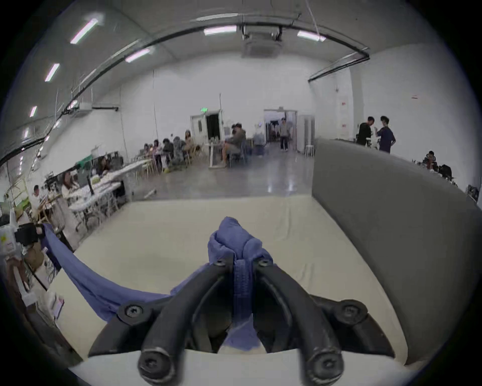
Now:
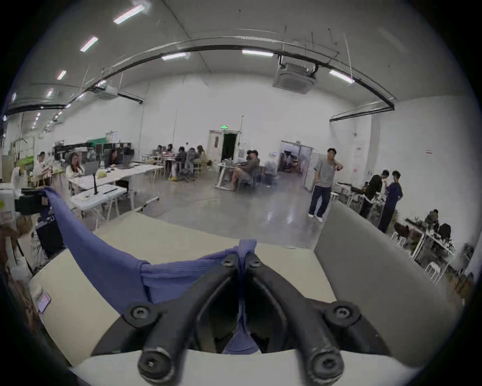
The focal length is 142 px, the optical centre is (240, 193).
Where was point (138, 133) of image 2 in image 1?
[122, 139]
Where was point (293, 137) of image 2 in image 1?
[274, 104]
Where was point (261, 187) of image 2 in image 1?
[254, 158]
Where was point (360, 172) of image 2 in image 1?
[349, 127]
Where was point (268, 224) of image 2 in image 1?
[266, 188]
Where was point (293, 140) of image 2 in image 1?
[276, 107]
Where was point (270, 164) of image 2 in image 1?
[258, 135]
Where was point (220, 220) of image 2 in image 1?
[218, 194]
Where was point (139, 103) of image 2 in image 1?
[115, 110]
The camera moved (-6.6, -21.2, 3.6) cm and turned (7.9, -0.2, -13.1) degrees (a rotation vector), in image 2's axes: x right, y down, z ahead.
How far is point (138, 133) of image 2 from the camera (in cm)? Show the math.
Same point in image 1: (122, 139)
Lens distortion: too large to triangulate
Depth by eye ≈ 649.5 cm
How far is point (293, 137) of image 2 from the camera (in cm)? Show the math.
Same point in image 1: (274, 104)
Lens distortion: too large to triangulate
Depth by eye ≈ 633.0 cm
